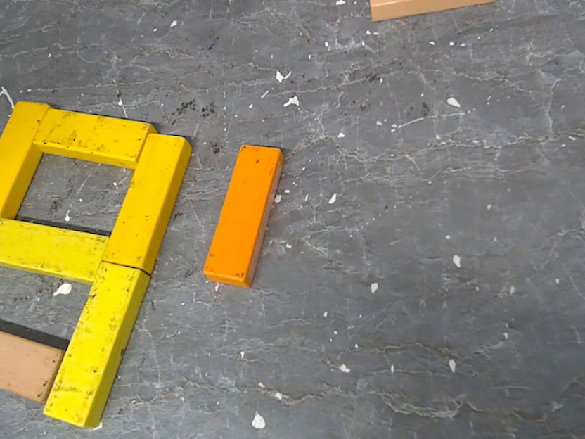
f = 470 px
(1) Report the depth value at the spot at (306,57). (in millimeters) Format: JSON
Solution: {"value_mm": 357}
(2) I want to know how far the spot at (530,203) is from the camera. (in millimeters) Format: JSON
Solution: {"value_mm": 276}
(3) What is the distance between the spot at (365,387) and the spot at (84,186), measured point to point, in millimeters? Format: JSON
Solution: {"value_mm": 241}
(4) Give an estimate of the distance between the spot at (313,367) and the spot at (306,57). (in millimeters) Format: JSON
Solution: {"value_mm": 212}
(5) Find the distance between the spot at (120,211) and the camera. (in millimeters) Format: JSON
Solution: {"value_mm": 339}
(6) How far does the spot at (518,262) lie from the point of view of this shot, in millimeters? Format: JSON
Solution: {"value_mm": 264}
